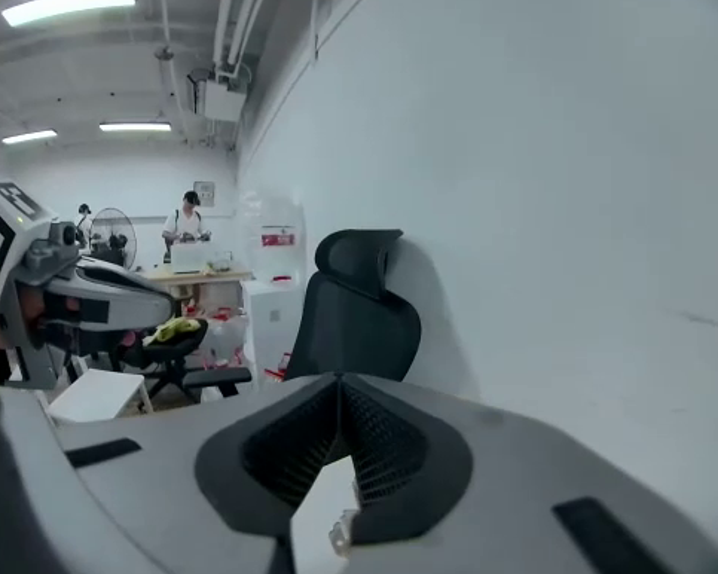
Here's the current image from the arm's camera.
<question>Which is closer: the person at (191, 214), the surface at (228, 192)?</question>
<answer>the person at (191, 214)</answer>
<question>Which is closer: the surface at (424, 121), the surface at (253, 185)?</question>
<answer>the surface at (424, 121)</answer>
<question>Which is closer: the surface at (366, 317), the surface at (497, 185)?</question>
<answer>the surface at (497, 185)</answer>
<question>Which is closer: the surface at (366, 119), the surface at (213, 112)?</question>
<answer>the surface at (366, 119)</answer>
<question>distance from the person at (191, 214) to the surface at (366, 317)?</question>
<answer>9.8 ft</answer>
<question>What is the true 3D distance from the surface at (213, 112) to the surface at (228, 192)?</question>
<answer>7.5 ft</answer>
